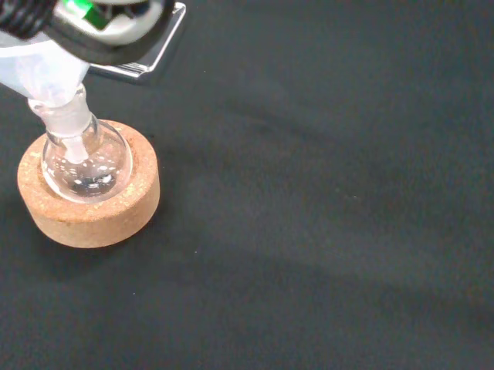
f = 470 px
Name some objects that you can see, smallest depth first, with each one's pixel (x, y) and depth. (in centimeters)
1. white plastic funnel: [38, 68], 18.5 cm
2. clear glass flask: [85, 159], 26.0 cm
3. round cork ring: [109, 222], 26.9 cm

